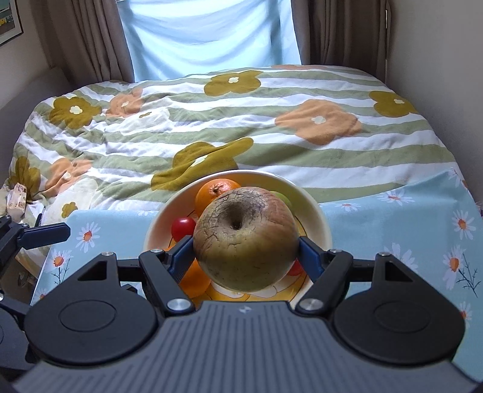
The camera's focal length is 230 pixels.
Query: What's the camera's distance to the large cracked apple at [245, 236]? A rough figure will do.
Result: ~11 centimeters
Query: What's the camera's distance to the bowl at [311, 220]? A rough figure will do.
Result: ~24 centimeters
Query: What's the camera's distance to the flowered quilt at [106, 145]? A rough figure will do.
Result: ~81 centimeters
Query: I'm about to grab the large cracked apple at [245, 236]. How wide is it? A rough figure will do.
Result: ~6 centimeters
